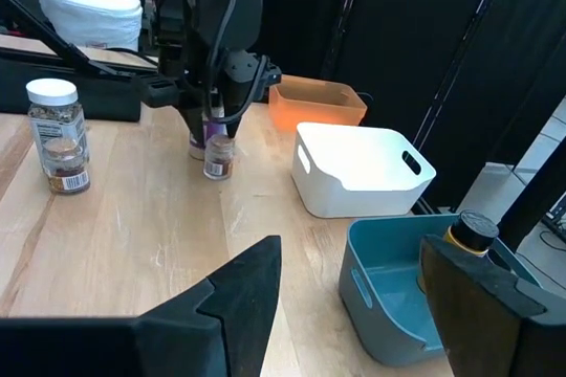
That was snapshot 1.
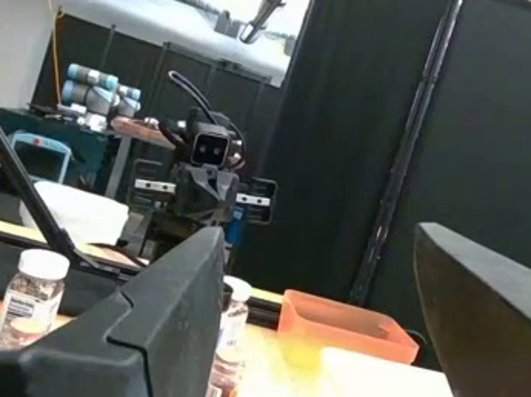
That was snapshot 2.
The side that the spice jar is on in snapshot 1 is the left.
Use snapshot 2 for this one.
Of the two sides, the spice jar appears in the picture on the left.
